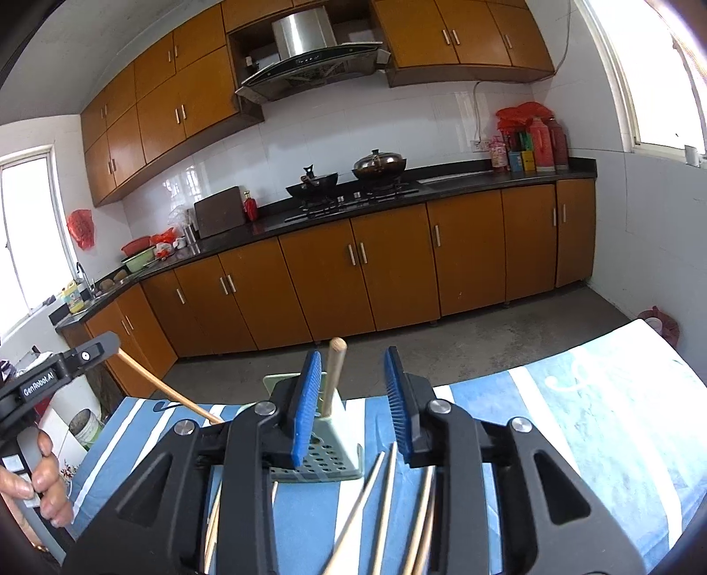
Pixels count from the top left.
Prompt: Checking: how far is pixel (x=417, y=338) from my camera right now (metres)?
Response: 1.48 m

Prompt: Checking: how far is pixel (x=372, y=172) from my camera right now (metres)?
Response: 1.36 m

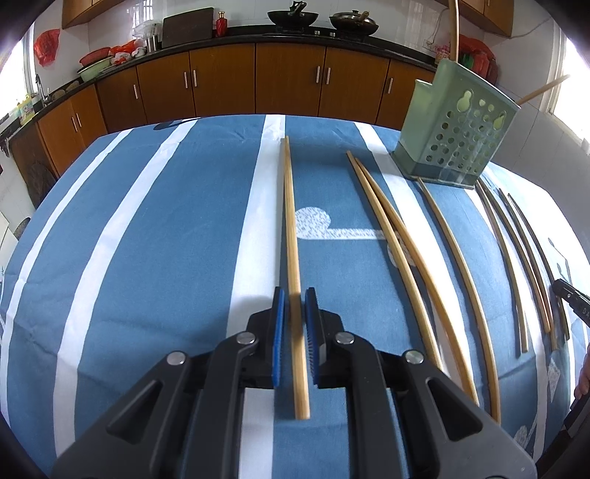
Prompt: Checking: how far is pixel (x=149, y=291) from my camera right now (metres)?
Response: 0.12 m

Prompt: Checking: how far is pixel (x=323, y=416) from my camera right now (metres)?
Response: 0.09 m

